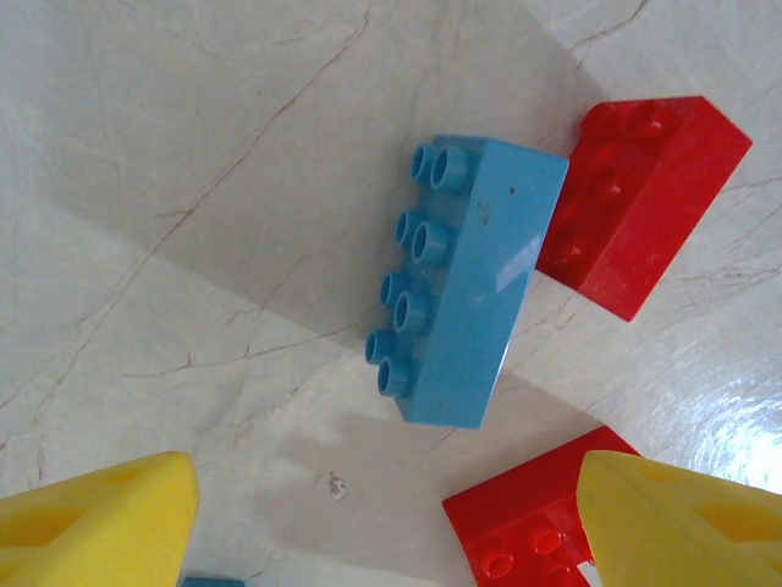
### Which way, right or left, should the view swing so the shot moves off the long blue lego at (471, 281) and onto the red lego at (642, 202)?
right

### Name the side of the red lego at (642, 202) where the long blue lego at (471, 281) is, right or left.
left

